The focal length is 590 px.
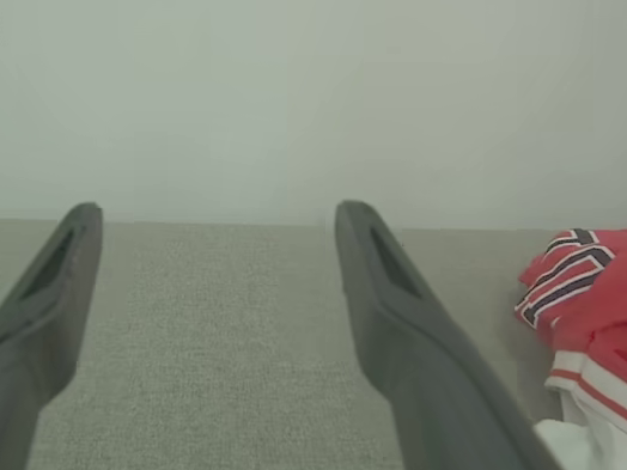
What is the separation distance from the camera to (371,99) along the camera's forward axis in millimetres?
635

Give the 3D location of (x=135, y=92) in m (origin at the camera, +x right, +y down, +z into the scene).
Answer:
(-0.185, -0.150, 0.576)

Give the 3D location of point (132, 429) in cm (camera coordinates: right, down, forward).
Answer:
(-8.6, 9.3, 26.7)

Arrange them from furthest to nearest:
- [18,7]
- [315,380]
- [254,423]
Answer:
1. [18,7]
2. [315,380]
3. [254,423]

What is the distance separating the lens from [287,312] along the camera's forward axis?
1.206ft

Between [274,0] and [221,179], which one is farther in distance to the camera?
[221,179]

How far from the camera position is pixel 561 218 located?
744 millimetres

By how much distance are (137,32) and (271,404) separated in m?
0.418

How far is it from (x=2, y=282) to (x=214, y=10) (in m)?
0.347

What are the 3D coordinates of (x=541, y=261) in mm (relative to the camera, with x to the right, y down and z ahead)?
(134, 15, 371)

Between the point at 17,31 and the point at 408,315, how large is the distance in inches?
22.79

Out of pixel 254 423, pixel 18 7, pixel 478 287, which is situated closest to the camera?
pixel 254 423

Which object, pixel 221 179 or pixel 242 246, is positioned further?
pixel 221 179

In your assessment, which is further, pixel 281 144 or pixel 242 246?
pixel 281 144

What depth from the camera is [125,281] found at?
37.4cm

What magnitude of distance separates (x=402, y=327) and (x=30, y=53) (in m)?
0.577

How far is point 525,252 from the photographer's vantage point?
497 millimetres

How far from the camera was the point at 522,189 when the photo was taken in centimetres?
71.9

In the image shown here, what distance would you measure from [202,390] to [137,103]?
38.2 cm

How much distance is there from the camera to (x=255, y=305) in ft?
1.211

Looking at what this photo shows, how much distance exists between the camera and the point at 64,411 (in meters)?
0.270

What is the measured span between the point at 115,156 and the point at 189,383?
0.373m

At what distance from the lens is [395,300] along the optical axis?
3.51 inches
